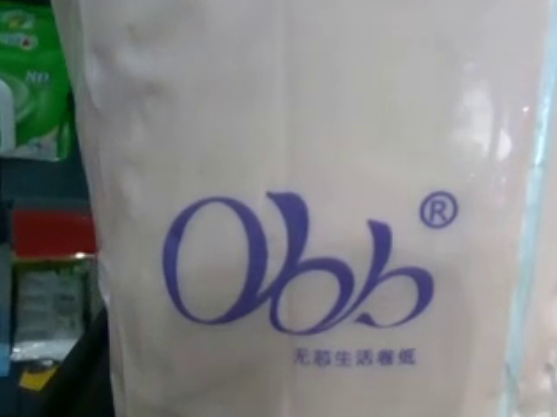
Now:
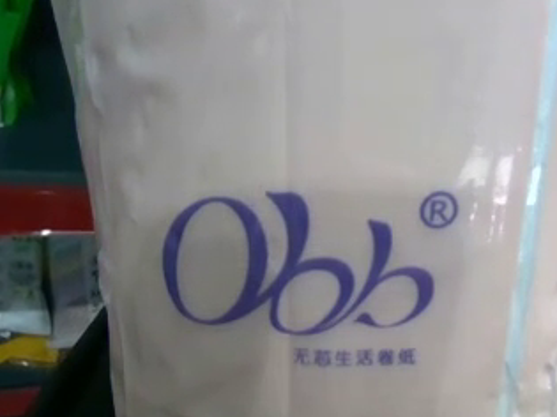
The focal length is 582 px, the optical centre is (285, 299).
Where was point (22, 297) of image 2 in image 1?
[64, 327]
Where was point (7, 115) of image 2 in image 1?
[62, 150]
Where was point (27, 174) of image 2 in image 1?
[79, 201]
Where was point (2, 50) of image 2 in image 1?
[62, 91]
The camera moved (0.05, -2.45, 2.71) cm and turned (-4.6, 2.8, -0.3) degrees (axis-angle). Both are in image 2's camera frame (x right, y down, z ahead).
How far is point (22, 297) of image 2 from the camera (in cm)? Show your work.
Same point in image 1: (64, 327)
Lens distortion: small
Without the rotation = (64, 327) rotated by (4.6, -2.8, 0.3) degrees = (31, 279)
Parallax in y = 279 − 297 = -18 px
Pixels from centre = 279 − 299 = -20 px
Depth = (focal length × move down − pixels from centre × move ahead) / parallax = (582 × (-2.45) − (-20) × 2.71) / (-18) = (-1425.9 − (-54.2)) / (-18) = -1371.7 / (-18) = 76.2 cm
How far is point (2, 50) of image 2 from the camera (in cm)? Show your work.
Same point in image 1: (62, 91)
Lens distortion: small
Without the rotation = (62, 91) rotated by (4.6, -2.8, 0.3) degrees = (22, 30)
Parallax in x = 22 − 2 = 20 px
Pixels from centre = 22 − 285 = -263 px
Depth = (focal length × move right − pixels from centre × move ahead) / parallax = (582 × 0.05 − (-263) × 2.71) / 20 = (29.1 − (-712.73)) / 20 = 741.83 / 20 = 37.1 cm
